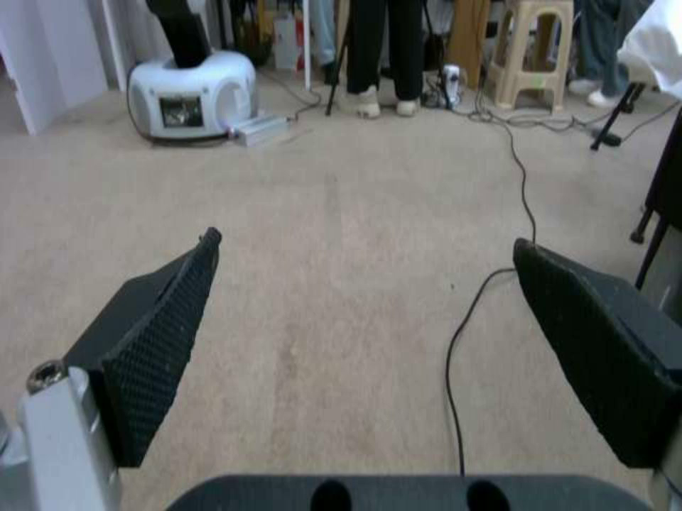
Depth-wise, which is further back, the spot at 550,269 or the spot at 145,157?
spot at 145,157

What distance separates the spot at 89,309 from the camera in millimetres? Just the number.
762

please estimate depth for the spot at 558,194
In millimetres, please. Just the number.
1163

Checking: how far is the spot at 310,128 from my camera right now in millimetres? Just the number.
1633

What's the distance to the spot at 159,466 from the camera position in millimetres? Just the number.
515

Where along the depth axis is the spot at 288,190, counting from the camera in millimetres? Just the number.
1167

